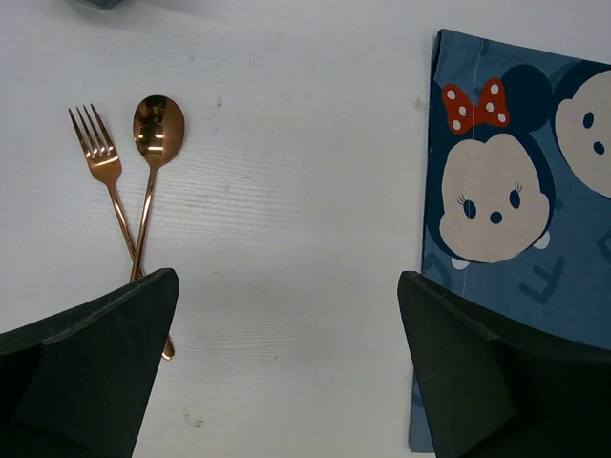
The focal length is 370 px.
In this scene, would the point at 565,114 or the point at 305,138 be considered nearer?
the point at 305,138

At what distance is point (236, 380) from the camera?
0.324 meters

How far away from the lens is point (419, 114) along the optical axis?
359mm

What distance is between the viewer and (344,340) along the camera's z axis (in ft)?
1.131

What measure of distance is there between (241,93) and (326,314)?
21.0cm

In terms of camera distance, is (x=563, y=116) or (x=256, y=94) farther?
(x=563, y=116)

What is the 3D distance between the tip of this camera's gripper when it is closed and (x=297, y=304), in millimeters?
191

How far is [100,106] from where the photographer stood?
0.980 feet

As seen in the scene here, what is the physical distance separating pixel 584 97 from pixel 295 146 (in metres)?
0.329

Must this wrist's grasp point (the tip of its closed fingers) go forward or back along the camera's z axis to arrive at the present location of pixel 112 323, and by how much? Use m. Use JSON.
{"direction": "back", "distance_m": 0.051}

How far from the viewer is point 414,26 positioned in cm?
35.7

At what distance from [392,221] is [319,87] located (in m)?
0.141

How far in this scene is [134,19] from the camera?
11.95 inches

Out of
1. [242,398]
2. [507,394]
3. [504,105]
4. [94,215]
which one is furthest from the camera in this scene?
[504,105]

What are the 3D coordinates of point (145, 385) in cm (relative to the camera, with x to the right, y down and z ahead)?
(-5.0, 4.9, 11.9)

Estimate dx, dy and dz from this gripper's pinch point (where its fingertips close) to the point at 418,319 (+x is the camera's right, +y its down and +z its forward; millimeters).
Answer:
(44, 11, -25)

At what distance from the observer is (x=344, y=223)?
0.344m

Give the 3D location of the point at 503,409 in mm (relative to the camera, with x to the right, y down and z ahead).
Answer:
(40, 34, 72)

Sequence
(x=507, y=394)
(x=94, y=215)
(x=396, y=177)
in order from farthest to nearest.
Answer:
(x=396, y=177)
(x=94, y=215)
(x=507, y=394)

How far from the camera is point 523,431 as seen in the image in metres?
0.069

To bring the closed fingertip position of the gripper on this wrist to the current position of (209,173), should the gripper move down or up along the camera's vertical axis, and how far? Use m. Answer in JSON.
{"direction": "up", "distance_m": 0.069}

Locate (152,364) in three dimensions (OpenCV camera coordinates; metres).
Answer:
(-0.051, 0.044, 0.125)

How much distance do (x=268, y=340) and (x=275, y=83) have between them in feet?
0.746

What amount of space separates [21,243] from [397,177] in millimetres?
322

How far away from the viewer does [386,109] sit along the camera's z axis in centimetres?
35.2

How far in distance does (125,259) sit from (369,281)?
0.214 meters

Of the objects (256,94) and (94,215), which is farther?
(256,94)
